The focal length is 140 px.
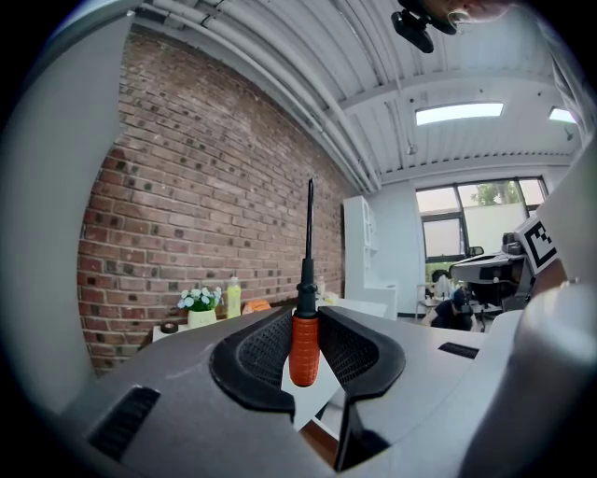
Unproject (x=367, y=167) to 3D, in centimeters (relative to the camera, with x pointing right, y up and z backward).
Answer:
(104.7, 111.5, -197.8)

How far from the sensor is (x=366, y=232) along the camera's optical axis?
1.690 metres

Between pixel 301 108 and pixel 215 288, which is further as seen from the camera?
pixel 301 108

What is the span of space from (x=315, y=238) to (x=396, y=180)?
95.63 inches

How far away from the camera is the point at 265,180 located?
0.925 metres

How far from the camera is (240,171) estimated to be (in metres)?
0.773

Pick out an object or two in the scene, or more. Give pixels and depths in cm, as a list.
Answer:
- upright screwdriver (305, 350): 9.5 cm

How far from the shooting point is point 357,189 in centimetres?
277.0

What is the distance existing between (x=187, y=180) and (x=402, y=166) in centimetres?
337.0

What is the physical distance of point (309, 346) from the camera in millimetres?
96

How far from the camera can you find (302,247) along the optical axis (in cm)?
118.9

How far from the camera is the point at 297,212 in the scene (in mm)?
1169

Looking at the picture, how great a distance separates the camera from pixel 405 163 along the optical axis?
2.237 meters

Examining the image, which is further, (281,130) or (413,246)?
(413,246)

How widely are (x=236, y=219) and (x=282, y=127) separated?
988mm

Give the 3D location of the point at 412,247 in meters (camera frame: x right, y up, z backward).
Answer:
(2.064, -0.182, -2.230)

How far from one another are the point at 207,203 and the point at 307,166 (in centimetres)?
106.1

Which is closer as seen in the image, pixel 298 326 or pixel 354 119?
pixel 298 326
